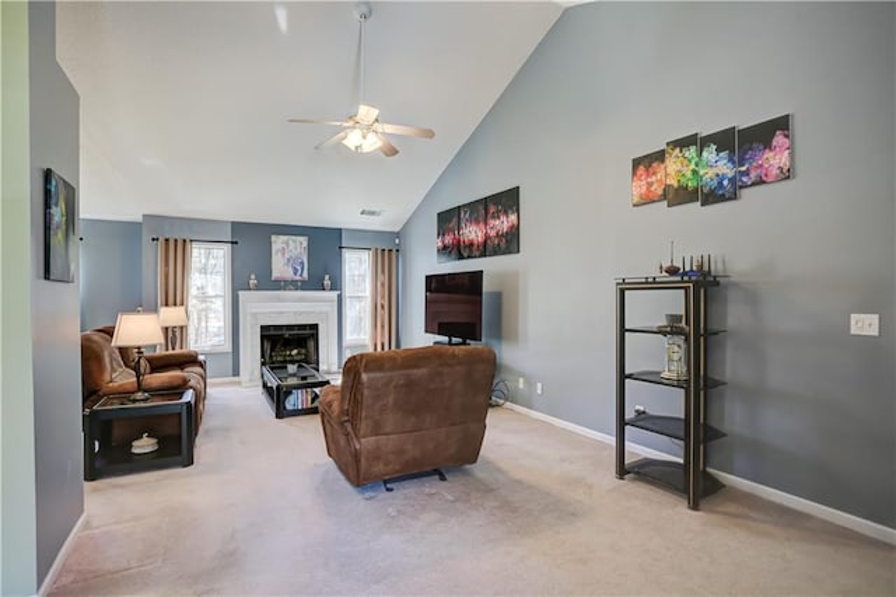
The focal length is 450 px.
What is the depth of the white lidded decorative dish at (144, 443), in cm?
351.4
